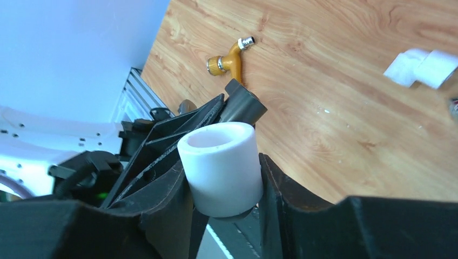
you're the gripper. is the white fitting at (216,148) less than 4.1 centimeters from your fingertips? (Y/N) N
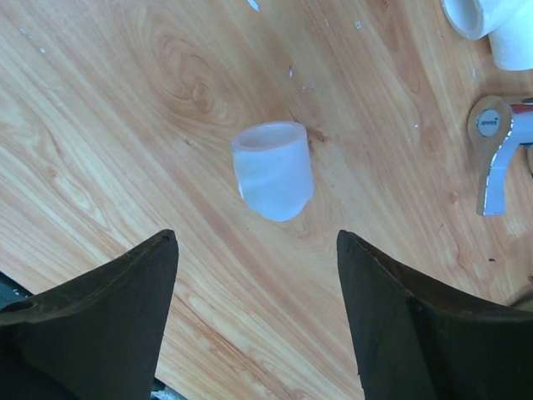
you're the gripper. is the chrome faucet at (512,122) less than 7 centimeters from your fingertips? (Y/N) N
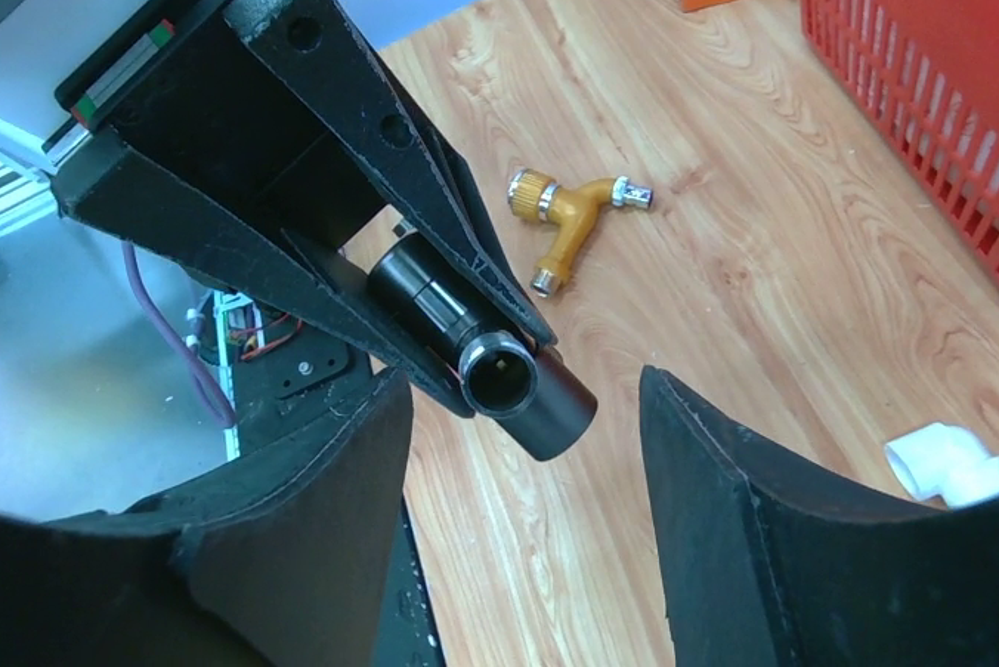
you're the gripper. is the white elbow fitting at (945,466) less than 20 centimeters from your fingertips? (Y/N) N
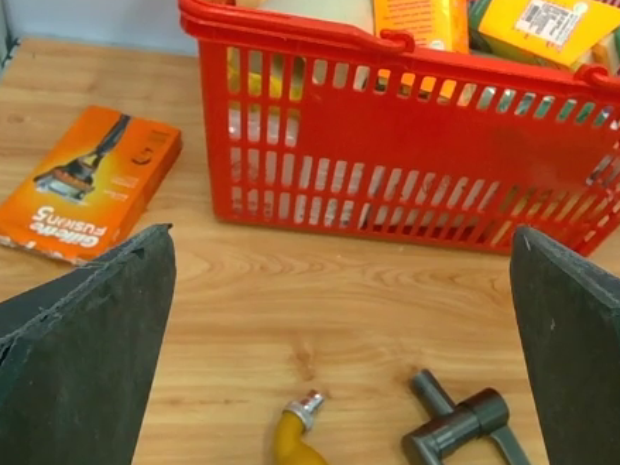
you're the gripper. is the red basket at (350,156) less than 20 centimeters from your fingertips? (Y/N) N
